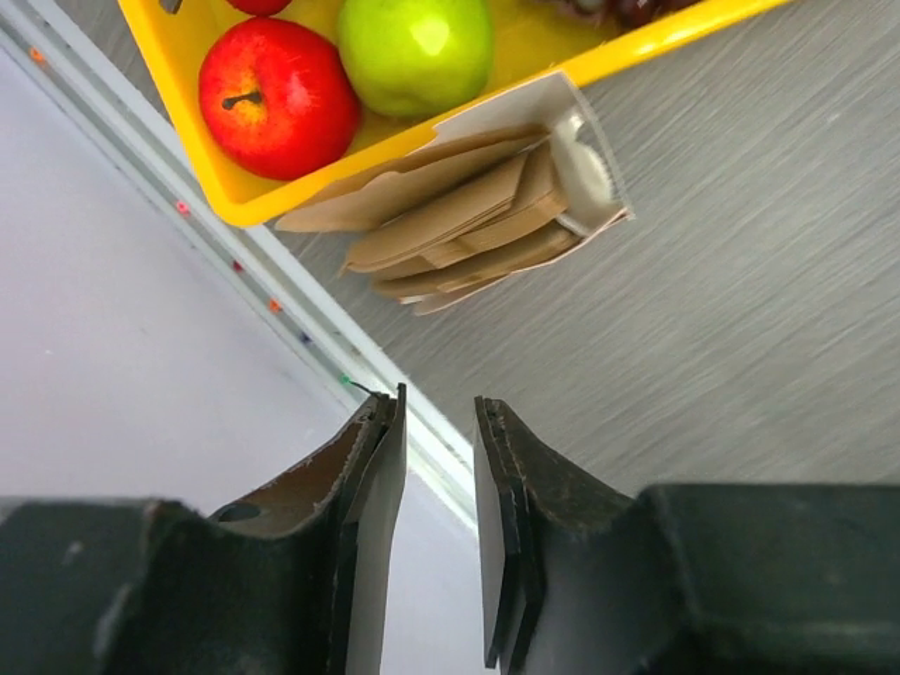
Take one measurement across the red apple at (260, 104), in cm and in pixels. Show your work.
Actual size ≈ 7.1 cm
Opposite edges: (209, 128), (342, 67)
Size in pixels = √((342 − 209)² + (128 − 67)²) = 146 px
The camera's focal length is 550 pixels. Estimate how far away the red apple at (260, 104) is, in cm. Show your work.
Distance from the camera = focal length × actual size / size in pixels = 550 × 7.1 / 146 = 26.7 cm
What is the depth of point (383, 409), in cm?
12.8
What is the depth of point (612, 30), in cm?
26.4
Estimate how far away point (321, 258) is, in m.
0.35
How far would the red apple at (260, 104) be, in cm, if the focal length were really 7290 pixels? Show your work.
Distance from the camera = focal length × actual size / size in pixels = 7290 × 7.1 / 146 = 354.5 cm
